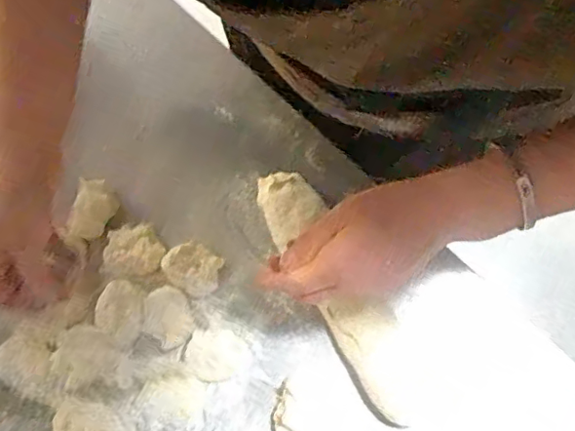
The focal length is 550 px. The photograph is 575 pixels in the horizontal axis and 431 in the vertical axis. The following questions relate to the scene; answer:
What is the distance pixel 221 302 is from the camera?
0.469 metres

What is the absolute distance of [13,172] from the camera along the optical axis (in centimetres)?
36.9

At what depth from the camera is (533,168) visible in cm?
31.7

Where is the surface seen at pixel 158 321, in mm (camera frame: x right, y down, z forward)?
(-107, 88, 460)

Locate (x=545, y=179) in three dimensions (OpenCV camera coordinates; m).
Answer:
(0.148, -0.020, 0.319)

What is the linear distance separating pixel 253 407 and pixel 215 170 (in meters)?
0.253

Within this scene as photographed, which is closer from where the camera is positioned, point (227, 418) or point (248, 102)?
point (227, 418)

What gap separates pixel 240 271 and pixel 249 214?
2.05 inches

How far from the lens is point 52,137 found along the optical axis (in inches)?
15.05

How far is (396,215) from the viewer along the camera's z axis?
0.343 metres

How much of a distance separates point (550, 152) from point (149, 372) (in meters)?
0.341

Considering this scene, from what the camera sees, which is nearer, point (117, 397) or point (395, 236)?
point (395, 236)

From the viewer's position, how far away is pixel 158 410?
45.2 centimetres

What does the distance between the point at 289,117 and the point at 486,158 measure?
0.741 feet

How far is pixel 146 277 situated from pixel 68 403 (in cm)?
11.6

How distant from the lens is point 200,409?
1.490 feet

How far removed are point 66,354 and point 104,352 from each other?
0.101 feet

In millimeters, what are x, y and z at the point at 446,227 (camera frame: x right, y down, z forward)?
(99, 8, 344)

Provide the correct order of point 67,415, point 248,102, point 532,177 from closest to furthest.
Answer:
point 532,177 → point 67,415 → point 248,102

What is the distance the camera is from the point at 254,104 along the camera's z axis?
0.516 meters

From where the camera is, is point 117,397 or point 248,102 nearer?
point 117,397

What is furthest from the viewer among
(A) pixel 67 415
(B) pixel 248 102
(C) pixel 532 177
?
(B) pixel 248 102

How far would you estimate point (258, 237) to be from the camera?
493 mm
